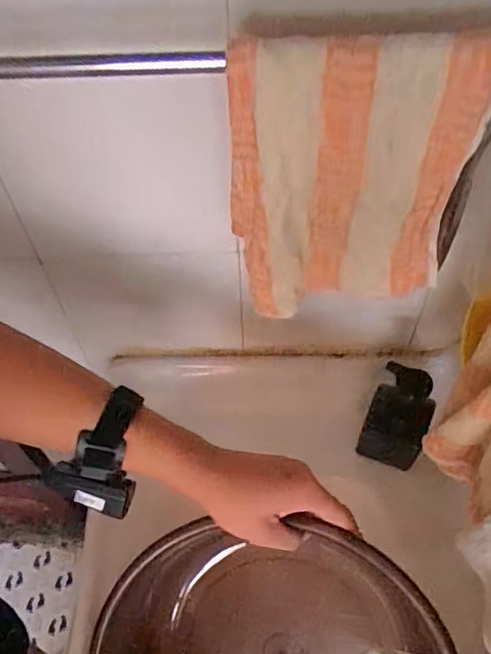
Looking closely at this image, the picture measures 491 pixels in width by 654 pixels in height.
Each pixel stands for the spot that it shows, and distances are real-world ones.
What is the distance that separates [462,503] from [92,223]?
461 millimetres

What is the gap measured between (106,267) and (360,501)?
1.235 feet

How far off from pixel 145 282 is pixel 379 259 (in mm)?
261

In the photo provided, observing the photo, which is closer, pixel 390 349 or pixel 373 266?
pixel 373 266

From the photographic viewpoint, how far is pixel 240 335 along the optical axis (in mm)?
678

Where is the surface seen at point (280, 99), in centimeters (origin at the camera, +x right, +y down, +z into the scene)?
(2.1, -13.4, 37.7)

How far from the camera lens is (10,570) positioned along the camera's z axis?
1.207m

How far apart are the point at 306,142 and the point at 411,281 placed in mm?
151

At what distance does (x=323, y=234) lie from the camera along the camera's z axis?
465 mm

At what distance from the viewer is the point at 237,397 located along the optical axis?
702 millimetres

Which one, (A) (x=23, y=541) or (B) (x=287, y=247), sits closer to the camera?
(B) (x=287, y=247)

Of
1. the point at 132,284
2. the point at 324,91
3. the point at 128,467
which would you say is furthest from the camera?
the point at 132,284

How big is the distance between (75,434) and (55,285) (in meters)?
0.243

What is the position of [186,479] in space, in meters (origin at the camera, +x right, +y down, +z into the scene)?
(-0.046, 0.121, 0.421)

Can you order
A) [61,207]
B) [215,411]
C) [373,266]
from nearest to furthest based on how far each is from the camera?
[373,266], [61,207], [215,411]

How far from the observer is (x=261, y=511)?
1.392 ft

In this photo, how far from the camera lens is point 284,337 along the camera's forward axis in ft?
2.212

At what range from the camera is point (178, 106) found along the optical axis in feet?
1.327

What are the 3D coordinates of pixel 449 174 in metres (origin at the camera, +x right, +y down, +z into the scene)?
(0.134, -0.095, 0.398)

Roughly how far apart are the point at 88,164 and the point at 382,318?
35.4 centimetres

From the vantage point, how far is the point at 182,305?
2.110ft

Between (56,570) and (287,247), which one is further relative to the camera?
(56,570)

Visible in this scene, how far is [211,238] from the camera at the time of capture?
56.3 centimetres
